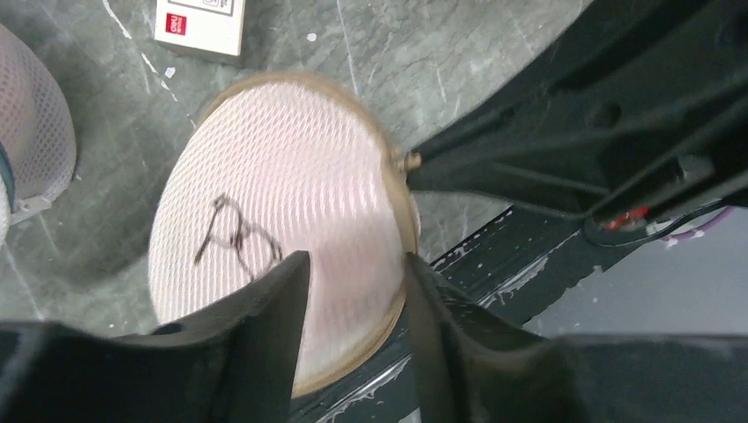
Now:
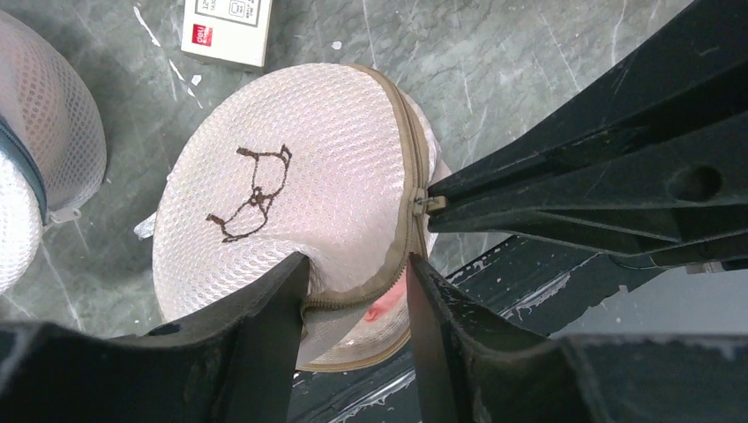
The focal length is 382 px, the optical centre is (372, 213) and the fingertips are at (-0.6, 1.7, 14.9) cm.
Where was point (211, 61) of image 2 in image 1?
[185, 52]
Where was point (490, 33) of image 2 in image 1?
[460, 24]
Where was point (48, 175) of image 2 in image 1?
[15, 165]
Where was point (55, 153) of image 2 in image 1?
[21, 143]
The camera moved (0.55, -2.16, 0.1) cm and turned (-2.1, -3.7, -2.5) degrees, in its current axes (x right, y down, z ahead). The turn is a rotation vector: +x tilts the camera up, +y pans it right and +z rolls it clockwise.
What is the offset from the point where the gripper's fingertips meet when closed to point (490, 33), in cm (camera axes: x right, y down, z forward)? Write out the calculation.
In image 1: (460, 24)
Lens distortion: small
Corrected for the turn = (460, 24) rotated by (2.1, 3.7, 2.5) degrees = (497, 7)
Shift in y = 7 − 33 = -26 px
Pixels from centre = 7 − 213 = -206 px
Depth = (focal length × move down − pixels from centre × move ahead) ÷ shift = (382 × (-2.16) − (-206) × 0.1) ÷ (-26) = (-825.12 − (-20.6)) ÷ (-26) = -804.52 ÷ (-26) = 30.9 cm
Right of the camera ≈ 9.6 cm
Down from the camera ≈ -14.8 cm
From the fingertips = (right, down, depth) − fingertips = (9.6, -14.8, 30.9) − (-0.6, 1.7, 14.9) = (10.2, -16.5, 16.0) cm
Would the fingertips close on that exact spot? no
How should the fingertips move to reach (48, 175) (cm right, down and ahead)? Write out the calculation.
In image 1: (15, 165)
Lens distortion: small
Corrected for the turn = (15, 165) rotated by (2.1, 3.7, 2.5) degrees = (59, 139)
Shift in y = 139 − 175 = -36 px
Pixels from centre = 139 − 213 = -74 px
Depth = (focal length × move down − pixels from centre × move ahead) ÷ shift = (382 × (-2.16) − (-74) × 0.1) ÷ (-36) = (-825.12 − (-7.4)) ÷ (-36) = -817.72 ÷ (-36) = 22.7 cm
Right of the camera ≈ -19.6 cm
Down from the camera ≈ -2.3 cm
From the fingertips = (right, down, depth) − fingertips = (-19.6, -2.3, 22.7) − (-0.6, 1.7, 14.9) = (-19.0, -4.0, 7.8) cm
Would the fingertips close on that exact spot? no
